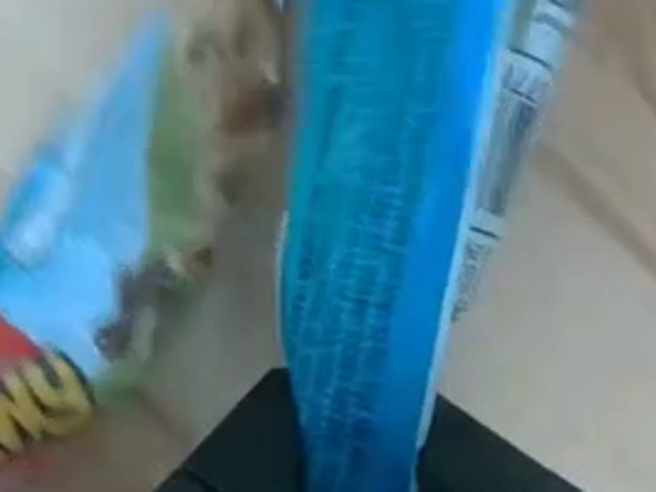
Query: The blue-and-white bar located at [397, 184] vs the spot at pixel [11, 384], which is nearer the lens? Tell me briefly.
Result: The blue-and-white bar located at [397, 184], I think.
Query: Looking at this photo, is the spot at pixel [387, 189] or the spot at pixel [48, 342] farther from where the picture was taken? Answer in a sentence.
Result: The more distant is the spot at pixel [48, 342].
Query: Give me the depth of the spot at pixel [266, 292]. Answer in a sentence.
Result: I'd estimate 13.4 cm.
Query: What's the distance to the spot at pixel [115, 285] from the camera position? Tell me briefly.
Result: 11.3 cm or so.
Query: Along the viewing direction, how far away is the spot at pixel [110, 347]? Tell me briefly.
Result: About 11.1 cm.
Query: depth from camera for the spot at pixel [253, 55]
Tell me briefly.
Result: 11.3 cm.
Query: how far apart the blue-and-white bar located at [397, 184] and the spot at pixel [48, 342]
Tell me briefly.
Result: About 5.7 cm, straight-line.
